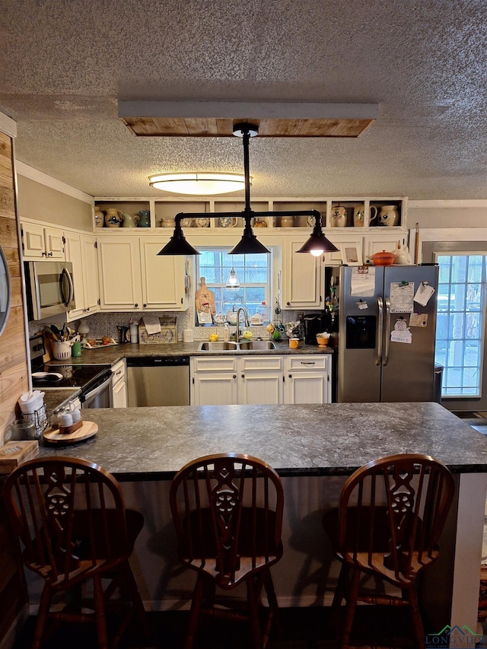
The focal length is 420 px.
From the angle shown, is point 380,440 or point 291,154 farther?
point 291,154

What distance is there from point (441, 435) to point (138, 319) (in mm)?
3486

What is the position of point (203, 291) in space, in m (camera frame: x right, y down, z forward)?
(-0.46, -0.38, 4.84)

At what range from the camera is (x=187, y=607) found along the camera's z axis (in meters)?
2.06

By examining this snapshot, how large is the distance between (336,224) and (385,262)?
81cm

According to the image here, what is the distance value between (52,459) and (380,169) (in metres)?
2.87

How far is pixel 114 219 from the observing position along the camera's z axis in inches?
170

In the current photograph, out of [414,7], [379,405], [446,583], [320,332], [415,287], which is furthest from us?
[320,332]

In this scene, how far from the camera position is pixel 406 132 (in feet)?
7.44

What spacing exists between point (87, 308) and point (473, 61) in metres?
3.52

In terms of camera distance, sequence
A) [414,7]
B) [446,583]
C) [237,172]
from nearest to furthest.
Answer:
1. [414,7]
2. [446,583]
3. [237,172]

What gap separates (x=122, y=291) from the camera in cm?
441

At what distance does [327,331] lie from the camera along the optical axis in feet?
14.5

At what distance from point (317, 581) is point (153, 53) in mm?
2374

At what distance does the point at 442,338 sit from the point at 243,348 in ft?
7.74

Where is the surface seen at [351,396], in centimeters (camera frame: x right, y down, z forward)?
(100, 67, 390)

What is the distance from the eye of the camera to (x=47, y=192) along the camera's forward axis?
10.7 feet

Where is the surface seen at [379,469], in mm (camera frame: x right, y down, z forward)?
(469, 502, 1455)

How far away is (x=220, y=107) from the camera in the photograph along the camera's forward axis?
6.00ft

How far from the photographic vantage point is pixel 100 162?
2.82 meters

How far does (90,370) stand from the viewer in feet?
11.0

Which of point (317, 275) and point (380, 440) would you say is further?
point (317, 275)

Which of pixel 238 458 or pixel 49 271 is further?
pixel 49 271
